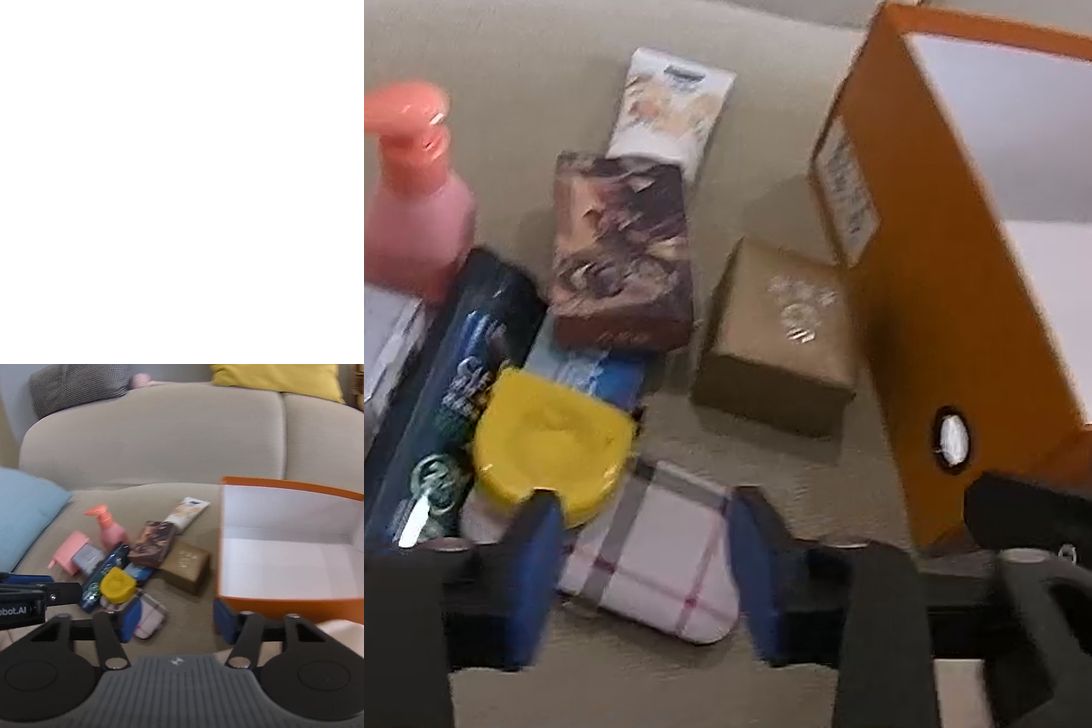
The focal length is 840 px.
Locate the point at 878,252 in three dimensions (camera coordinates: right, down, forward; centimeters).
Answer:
(6.3, -4.6, 33.9)

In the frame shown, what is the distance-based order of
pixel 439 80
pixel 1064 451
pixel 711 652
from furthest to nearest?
pixel 439 80 → pixel 711 652 → pixel 1064 451

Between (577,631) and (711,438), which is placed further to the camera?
(711,438)

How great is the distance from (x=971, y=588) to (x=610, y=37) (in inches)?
16.44

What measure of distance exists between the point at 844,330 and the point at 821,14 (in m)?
0.341

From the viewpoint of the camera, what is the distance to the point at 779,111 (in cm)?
43.6

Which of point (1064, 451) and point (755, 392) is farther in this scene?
point (755, 392)

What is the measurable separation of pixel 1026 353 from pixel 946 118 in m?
0.095

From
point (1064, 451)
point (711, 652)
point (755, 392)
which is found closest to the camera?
point (1064, 451)

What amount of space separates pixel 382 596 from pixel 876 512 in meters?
0.253

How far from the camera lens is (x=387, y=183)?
25.9 cm

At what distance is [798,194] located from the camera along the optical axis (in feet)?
1.306

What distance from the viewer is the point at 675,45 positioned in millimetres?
451

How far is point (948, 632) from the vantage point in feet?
0.298

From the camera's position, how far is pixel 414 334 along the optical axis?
0.872ft

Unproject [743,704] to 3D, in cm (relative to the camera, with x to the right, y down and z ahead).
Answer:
(0.7, 11.5, 26.1)

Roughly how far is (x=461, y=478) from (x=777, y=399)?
117mm

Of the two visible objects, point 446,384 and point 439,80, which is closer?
point 446,384

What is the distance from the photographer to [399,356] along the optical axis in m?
0.257

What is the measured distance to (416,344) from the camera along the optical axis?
10.59 inches

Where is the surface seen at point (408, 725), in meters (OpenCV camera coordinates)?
(-0.027, 0.032, 0.062)

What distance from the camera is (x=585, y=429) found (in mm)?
267

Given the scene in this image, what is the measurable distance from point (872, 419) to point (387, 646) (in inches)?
10.99
